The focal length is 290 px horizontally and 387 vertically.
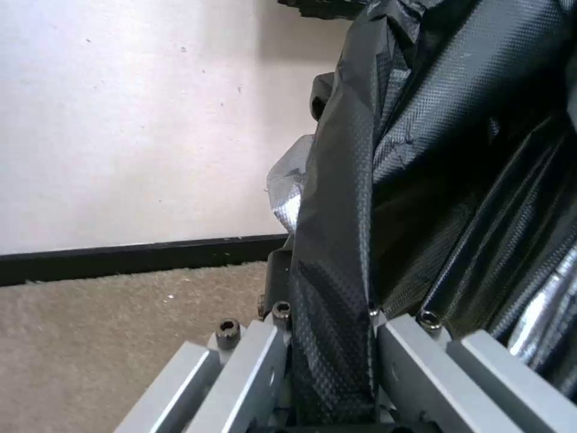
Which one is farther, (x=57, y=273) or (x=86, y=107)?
(x=57, y=273)

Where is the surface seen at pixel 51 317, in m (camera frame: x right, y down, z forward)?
(-0.402, 0.124, 0.492)

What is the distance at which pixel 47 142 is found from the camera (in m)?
0.405

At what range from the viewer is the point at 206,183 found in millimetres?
510

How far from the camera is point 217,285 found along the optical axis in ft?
1.930

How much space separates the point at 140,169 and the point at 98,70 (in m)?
0.123

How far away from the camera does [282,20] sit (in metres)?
0.399

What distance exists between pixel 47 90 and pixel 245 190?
29.8 cm

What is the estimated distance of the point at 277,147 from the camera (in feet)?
1.661

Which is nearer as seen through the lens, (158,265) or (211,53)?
(211,53)

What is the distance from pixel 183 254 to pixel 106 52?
0.299 meters

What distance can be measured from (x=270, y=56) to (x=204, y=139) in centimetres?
14.1

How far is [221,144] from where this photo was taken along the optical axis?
47.7 centimetres

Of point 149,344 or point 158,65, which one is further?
point 149,344

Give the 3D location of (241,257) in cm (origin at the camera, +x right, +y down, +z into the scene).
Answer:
(-9.9, 6.0, 62.2)

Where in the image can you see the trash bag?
(433,181)

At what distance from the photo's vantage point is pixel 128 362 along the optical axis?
47.7 cm

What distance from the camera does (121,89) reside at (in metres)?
0.393
